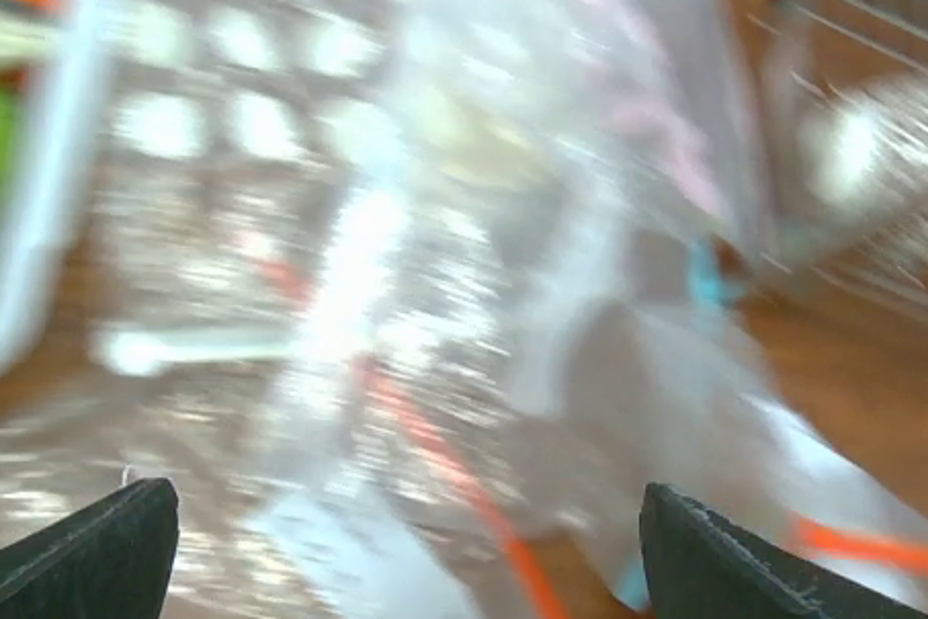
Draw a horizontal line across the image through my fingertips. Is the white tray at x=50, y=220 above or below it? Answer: above
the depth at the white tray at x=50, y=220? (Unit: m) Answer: 0.280 metres
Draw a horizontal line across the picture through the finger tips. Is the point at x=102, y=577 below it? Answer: yes
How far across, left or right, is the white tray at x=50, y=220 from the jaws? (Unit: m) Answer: 0.133 metres left
